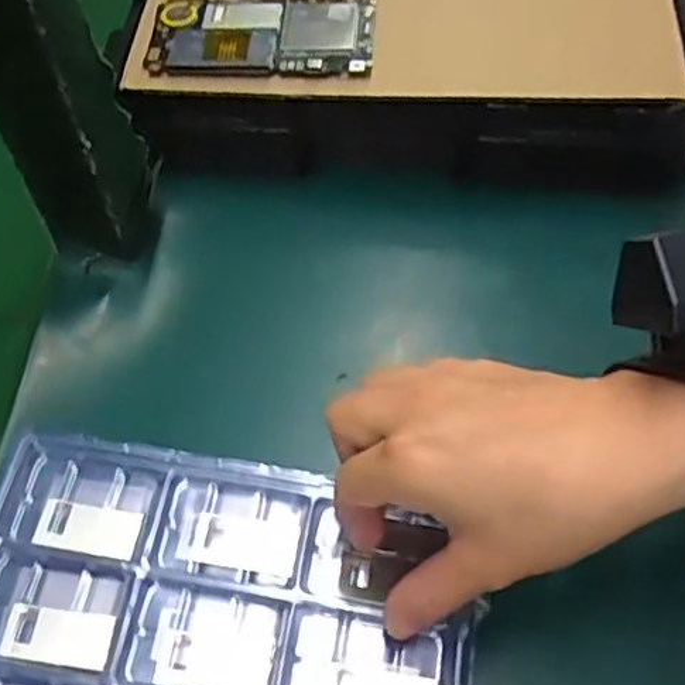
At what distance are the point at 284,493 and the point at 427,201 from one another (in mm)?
208

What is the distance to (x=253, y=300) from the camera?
0.44 meters

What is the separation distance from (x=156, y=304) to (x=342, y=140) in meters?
0.14

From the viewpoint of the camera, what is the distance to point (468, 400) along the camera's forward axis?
28.0 centimetres

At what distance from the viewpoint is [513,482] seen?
0.26 metres

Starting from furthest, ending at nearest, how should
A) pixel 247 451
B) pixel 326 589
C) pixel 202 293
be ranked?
1. pixel 202 293
2. pixel 247 451
3. pixel 326 589

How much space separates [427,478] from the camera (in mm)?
268

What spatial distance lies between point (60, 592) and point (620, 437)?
22.5 cm

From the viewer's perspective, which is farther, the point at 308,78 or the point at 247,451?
the point at 308,78

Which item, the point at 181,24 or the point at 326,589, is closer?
the point at 326,589

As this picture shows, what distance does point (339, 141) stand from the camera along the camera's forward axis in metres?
0.46

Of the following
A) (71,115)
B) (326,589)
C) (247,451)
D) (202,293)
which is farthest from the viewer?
(202,293)

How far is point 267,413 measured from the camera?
40.8 centimetres

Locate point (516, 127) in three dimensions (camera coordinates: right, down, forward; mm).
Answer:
(93, -115, 452)

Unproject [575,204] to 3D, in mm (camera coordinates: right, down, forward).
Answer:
(132, -78, 477)

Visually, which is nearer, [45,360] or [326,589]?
[326,589]

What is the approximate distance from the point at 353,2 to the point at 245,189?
12.1cm

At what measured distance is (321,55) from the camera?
44.8 centimetres

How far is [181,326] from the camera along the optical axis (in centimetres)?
42.6

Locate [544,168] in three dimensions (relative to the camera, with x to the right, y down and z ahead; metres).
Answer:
(0.113, -0.096, 0.469)

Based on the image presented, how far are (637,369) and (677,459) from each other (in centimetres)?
4.1

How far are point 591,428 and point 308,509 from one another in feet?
0.44

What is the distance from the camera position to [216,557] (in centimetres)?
32.7
